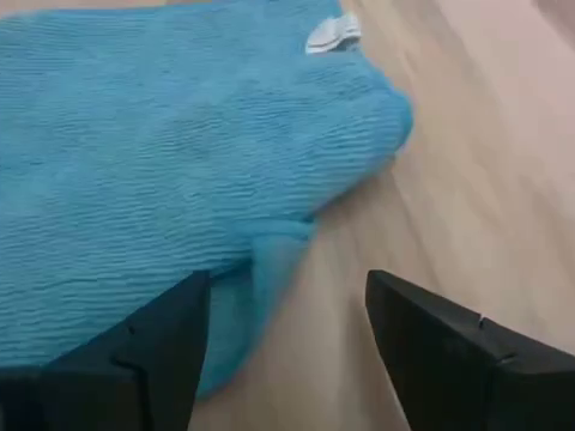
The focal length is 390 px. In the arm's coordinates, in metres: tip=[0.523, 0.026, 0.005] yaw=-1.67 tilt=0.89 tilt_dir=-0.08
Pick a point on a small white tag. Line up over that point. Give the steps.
Small white tag: pixel (332, 35)
Where the gripper would land: (286, 297)
Error right in the picture ≈ 0.023 m
Error up in the picture ≈ 0.109 m
Picture right, in the arm's axes = (cos(yaw), sin(yaw)) = (cos(-1.67), sin(-1.67)) = (-0.099, -0.995)
Picture up, in the arm's axes = (-sin(yaw), cos(yaw)) = (0.995, -0.099)
Move = error right · picture right + error up · picture up = 0.023 · (-0.099, -0.995) + 0.109 · (0.995, -0.099) = (0.106, -0.034) m
New position = tip + move = (0.523, 0.026) + (0.106, -0.034) = (0.629, -0.008) m
Length of the move = √(0.106² + (-0.034)²) = 0.111 m
Lined up before moving (within 0.02 m)? 0.111 ≥ 0.02, so no
